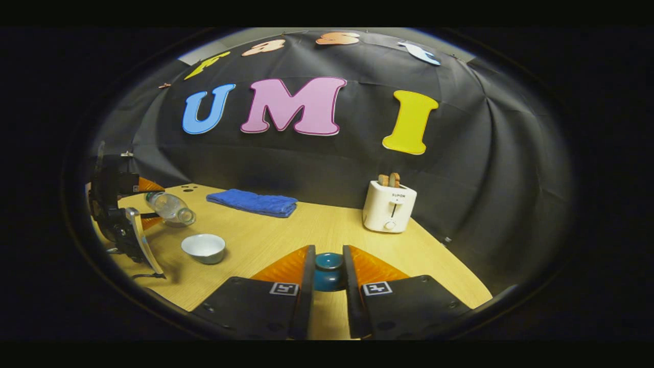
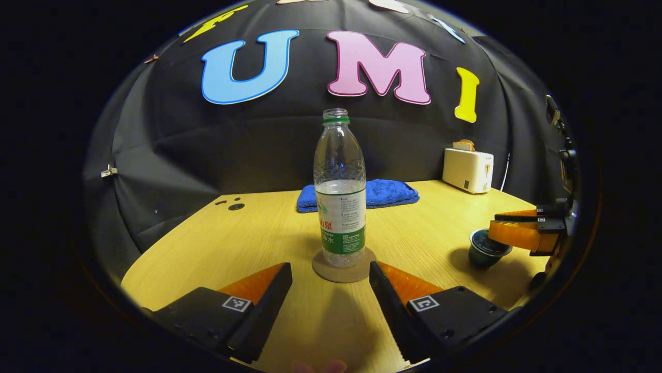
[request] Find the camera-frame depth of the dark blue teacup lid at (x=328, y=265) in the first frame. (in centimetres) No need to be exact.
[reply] 12 centimetres
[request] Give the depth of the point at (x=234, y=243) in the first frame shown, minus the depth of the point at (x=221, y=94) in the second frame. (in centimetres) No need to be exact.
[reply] 10 centimetres
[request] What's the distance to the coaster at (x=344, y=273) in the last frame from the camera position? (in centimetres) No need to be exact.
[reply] 11 centimetres
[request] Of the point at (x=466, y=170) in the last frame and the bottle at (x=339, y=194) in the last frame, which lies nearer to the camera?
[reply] the bottle at (x=339, y=194) in the last frame
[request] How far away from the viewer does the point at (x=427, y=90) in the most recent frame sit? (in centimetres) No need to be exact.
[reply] 21 centimetres
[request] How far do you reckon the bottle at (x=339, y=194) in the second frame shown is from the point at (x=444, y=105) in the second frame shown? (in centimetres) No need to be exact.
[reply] 31 centimetres
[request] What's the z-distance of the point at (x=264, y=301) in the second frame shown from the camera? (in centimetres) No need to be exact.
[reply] 6 centimetres
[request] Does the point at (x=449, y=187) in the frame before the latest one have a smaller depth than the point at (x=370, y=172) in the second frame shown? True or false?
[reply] false
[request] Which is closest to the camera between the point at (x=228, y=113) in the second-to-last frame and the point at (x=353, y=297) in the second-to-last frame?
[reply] the point at (x=353, y=297) in the second-to-last frame
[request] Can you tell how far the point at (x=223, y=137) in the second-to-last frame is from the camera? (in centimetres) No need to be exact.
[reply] 48 centimetres
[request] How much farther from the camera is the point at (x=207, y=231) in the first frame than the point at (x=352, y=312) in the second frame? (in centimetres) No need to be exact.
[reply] 20 centimetres
